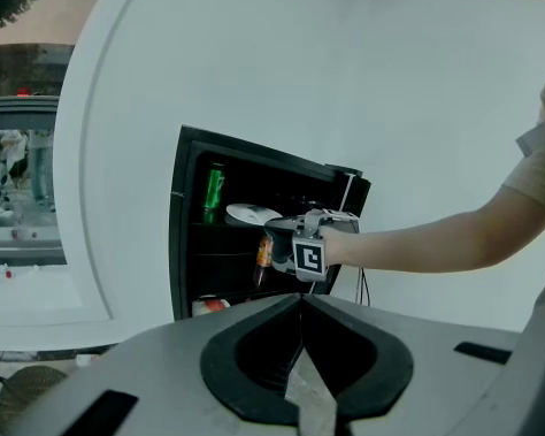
<question>How far does the spot at pixel (307,69) lie from the point of view of this shot? [centimetres] Use a full sentence.</question>
<answer>Seen from the camera, the spot at pixel (307,69) lies at a depth of 59.9 centimetres.</answer>
<question>Please tell me the depth of the spot at pixel (323,251) as seen from the camera. [centimetres] Use a full sentence.</question>
<answer>The distance between the camera and the spot at pixel (323,251) comes out to 22.4 centimetres.</answer>
<question>At what distance from the camera does the spot at pixel (159,106) appear? [centimetres] Use a full sentence.</question>
<answer>Measured from the camera, the spot at pixel (159,106) is 41.9 centimetres away.</answer>
<question>Estimate, in the real 3D scene, the distance from the spot at pixel (159,106) to the spot at pixel (406,77). [centimetres] Use a full sentence.</question>
<answer>From the spot at pixel (159,106) to the spot at pixel (406,77) it is 95.0 centimetres.</answer>
